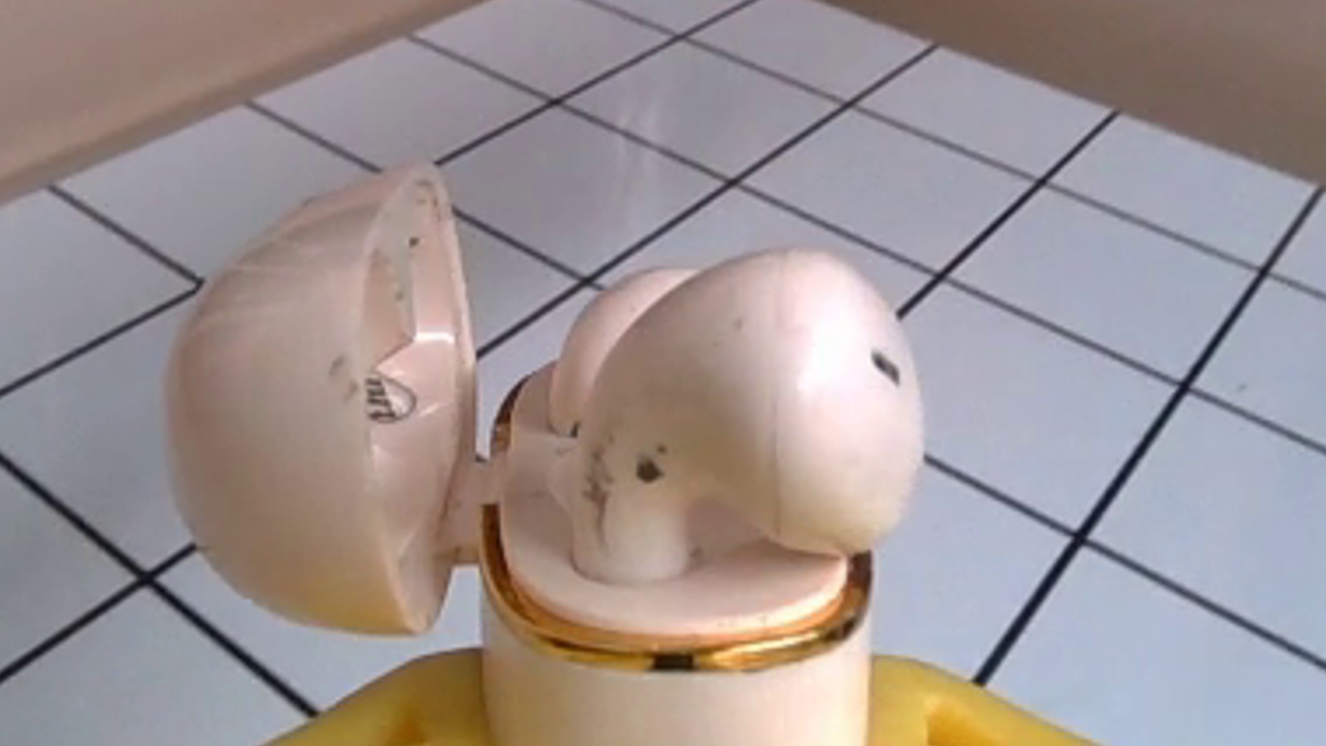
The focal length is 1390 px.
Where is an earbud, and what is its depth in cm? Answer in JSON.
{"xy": [750, 394], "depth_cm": 6.6}
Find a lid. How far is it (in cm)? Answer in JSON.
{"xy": [320, 365], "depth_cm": 6.8}
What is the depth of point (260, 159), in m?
0.58
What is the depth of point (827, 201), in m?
0.59
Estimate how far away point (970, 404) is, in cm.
48.8
